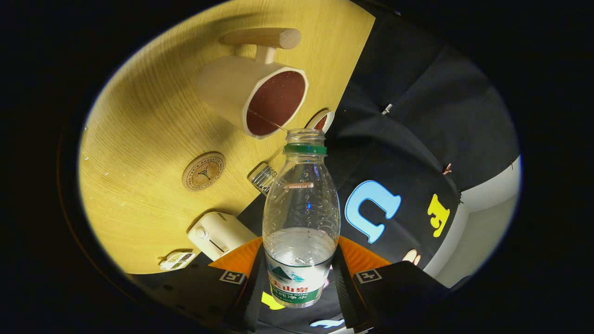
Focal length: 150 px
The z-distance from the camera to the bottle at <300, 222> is 96 millimetres.
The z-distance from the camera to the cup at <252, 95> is 81 millimetres.
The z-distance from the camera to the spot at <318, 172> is 105 millimetres.
